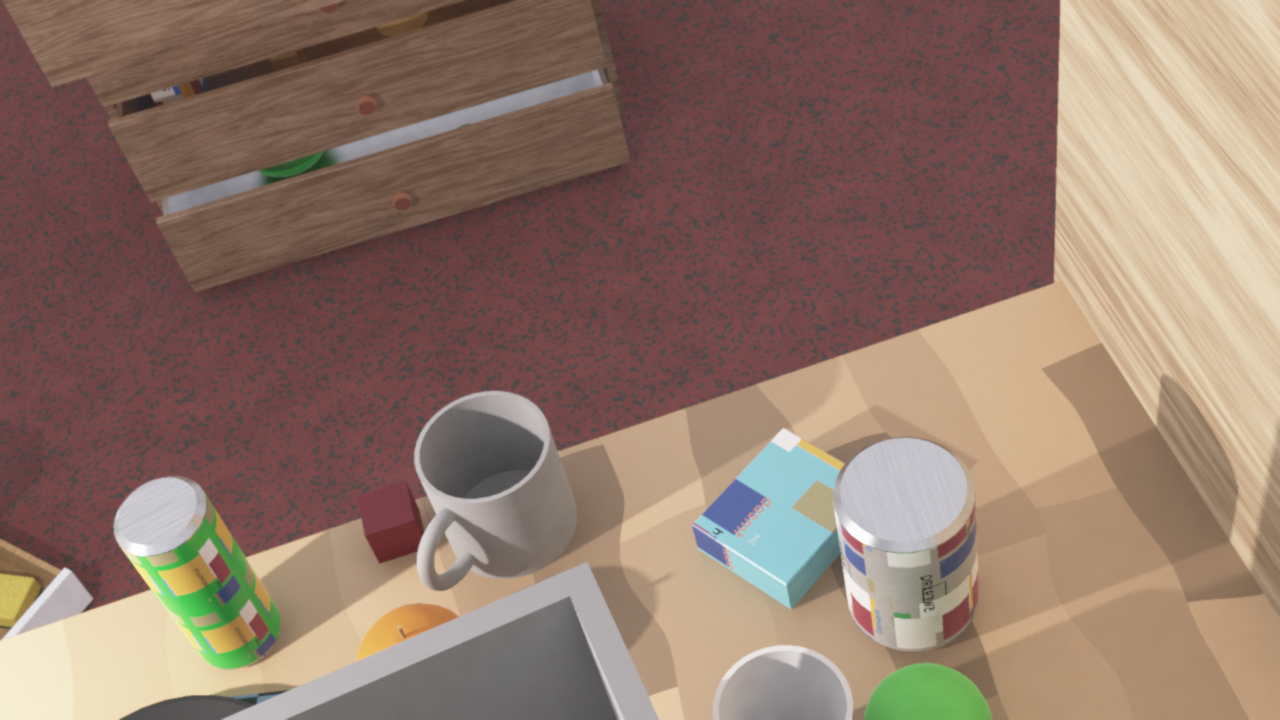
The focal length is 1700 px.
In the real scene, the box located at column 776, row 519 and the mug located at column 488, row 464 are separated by 19 centimetres, point to point.
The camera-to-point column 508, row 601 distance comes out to 76 centimetres.
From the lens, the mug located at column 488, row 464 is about 107 centimetres away.
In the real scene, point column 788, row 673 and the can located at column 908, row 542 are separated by 9 centimetres, point to point.
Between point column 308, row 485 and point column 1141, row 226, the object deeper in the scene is point column 308, row 485.
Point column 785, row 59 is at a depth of 262 centimetres.
